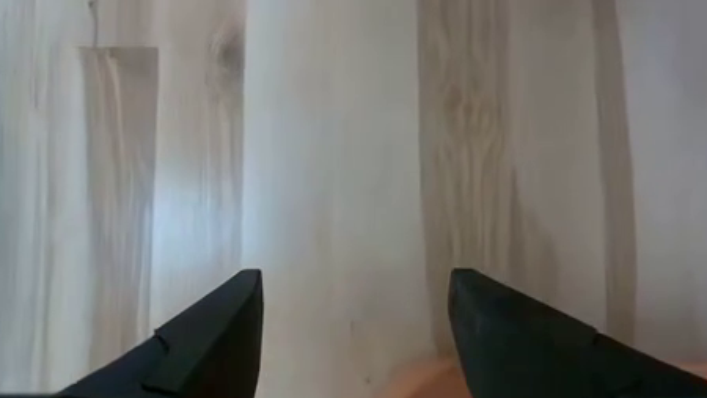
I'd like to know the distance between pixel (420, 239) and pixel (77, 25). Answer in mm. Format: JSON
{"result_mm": 203}
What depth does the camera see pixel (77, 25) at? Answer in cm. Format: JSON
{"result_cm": 25}
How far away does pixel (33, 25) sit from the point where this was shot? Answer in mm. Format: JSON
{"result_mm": 244}
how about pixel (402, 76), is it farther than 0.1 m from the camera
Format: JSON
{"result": true}
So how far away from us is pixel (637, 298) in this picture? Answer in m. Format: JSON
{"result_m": 0.26}
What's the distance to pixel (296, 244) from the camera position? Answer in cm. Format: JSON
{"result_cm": 25}
